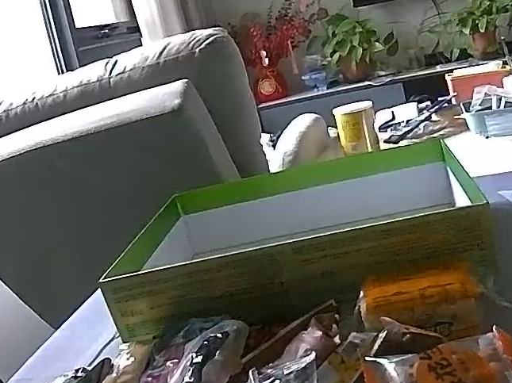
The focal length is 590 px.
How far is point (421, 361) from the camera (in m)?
0.273
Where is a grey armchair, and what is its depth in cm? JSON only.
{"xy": [51, 181], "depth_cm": 81.5}
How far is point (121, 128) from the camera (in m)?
0.745
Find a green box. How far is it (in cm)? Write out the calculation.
Position in the image: (259, 249)
Edges: (100, 283), (487, 202)
Size in the image = sqrt((487 - 100)^2 + (283 - 202)^2) = 395 px
Actual size: about 26.3 cm
Distance = focal length * actual size / size in the image = 590 * 26.3 / 395 = 39.3 cm
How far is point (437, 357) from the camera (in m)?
0.275
